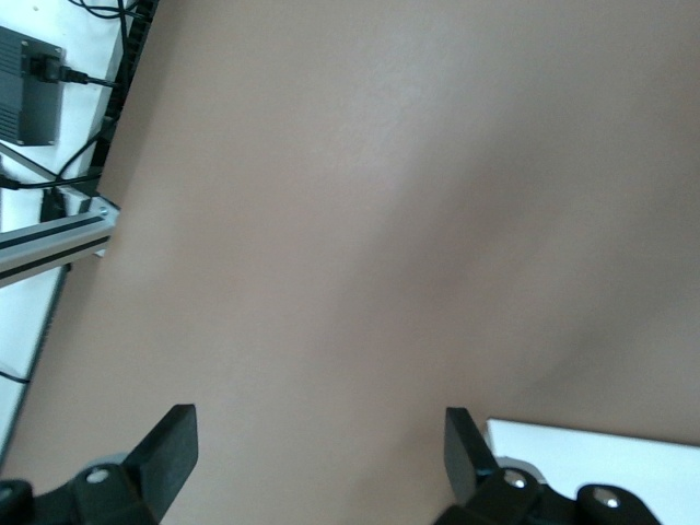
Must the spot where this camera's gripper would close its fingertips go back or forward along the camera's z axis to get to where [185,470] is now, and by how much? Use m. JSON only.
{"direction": "back", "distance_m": 0.022}

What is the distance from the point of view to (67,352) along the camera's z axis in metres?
0.643

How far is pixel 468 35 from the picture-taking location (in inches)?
16.99

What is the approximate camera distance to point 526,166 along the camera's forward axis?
46.1 centimetres

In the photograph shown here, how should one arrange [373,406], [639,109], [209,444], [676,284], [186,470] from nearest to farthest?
[186,470], [639,109], [676,284], [373,406], [209,444]

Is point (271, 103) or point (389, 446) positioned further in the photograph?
point (389, 446)

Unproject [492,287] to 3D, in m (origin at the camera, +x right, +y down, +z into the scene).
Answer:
(0.168, 0.027, 0.508)

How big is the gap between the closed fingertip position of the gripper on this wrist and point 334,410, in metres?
0.458

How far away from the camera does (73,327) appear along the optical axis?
62.6cm

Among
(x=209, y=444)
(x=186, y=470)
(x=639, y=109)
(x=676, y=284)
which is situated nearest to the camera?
(x=186, y=470)

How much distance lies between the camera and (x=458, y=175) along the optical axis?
0.475 m

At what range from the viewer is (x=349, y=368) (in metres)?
0.573

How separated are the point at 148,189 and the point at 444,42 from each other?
1.299 feet

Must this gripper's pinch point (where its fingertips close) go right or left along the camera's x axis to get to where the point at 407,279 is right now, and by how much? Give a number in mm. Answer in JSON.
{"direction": "right", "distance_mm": 78}

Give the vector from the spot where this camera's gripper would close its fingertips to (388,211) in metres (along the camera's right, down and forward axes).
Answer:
(0.053, -0.122, 0.336)

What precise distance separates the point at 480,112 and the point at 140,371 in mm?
587

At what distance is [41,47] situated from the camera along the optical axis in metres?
0.469

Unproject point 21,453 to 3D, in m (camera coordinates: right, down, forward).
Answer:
(-0.574, 0.328, 0.727)

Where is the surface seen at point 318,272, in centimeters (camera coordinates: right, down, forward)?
(-4.3, 1.1, 53.7)

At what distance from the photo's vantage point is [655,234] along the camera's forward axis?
461mm

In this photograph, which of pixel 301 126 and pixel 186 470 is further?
pixel 301 126

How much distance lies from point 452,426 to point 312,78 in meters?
0.428

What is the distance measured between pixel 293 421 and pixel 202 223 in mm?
309

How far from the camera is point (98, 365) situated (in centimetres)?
64.0

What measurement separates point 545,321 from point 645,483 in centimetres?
21.7

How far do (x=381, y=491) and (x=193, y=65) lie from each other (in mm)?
630

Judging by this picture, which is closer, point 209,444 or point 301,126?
point 301,126
